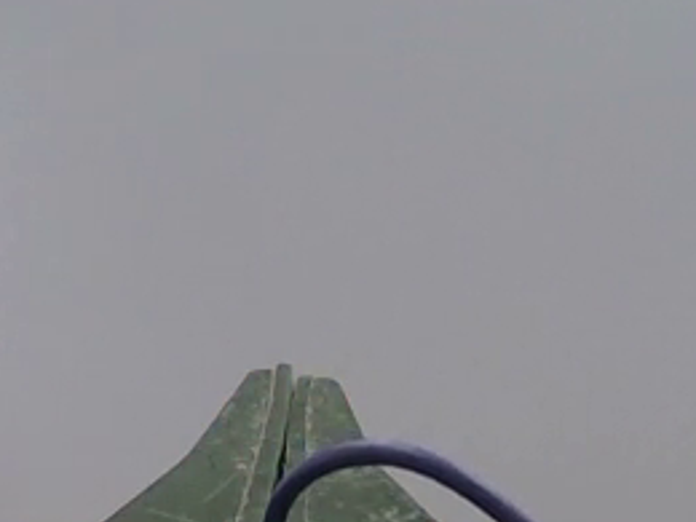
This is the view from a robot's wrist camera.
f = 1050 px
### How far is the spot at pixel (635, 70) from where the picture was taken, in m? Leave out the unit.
0.733

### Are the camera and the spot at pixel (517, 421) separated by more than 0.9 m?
no

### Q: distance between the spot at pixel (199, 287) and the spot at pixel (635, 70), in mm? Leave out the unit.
336

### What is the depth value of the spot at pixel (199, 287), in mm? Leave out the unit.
693

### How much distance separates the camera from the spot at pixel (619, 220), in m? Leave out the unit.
0.729

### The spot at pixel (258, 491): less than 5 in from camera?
yes

